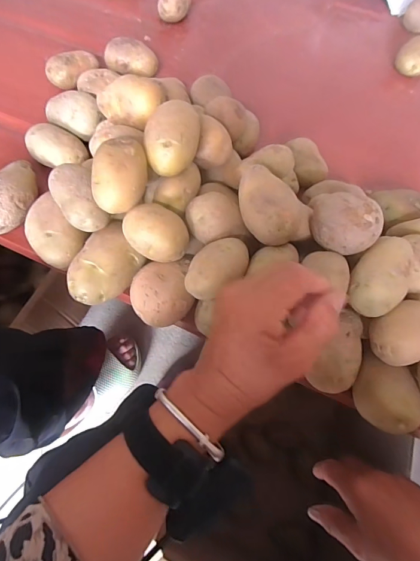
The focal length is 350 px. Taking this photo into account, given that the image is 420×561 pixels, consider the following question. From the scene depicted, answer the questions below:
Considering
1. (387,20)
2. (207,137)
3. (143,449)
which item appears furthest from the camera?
(387,20)

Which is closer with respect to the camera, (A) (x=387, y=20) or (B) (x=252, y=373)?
(B) (x=252, y=373)

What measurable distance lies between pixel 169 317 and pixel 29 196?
0.208 metres

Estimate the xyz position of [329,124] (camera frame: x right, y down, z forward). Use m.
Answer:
(0.156, -0.207, 0.470)

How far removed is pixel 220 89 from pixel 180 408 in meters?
0.387

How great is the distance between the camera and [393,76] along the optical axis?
0.512 m

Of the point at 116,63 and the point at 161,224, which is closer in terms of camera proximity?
the point at 161,224

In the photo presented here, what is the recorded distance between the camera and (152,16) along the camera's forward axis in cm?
54.4

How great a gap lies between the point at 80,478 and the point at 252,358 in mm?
131

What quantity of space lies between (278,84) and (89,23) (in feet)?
1.013

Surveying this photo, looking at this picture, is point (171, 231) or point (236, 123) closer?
point (171, 231)

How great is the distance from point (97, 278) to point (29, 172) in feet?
0.542

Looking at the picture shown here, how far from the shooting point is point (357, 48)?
21.07 inches

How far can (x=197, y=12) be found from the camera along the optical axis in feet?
1.809

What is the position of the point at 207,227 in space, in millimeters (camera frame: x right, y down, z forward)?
(-3, -49, 320)

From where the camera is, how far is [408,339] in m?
0.291

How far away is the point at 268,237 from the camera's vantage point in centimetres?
30.2

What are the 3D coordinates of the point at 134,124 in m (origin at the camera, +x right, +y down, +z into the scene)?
(-0.079, -0.161, 0.349)

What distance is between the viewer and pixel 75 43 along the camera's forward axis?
0.496 metres

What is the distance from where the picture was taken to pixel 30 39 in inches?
18.68

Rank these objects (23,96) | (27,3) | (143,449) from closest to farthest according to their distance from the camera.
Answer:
(143,449) < (23,96) < (27,3)

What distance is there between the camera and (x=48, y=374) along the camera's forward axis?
32.2cm

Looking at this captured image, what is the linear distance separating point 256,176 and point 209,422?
0.684ft
